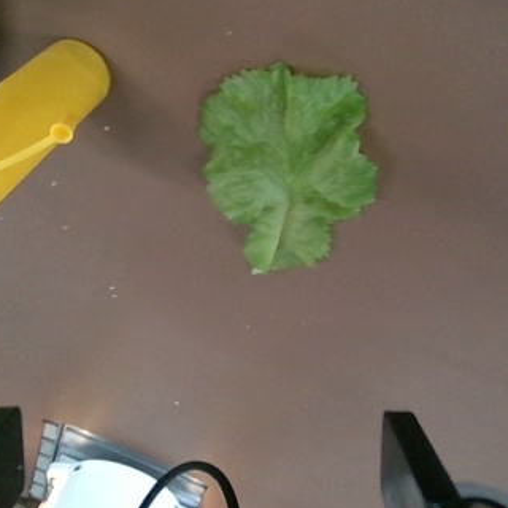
Input: I'd like to know the width of the leaf at [288, 173]. No need to be exact.
Output: 10 cm
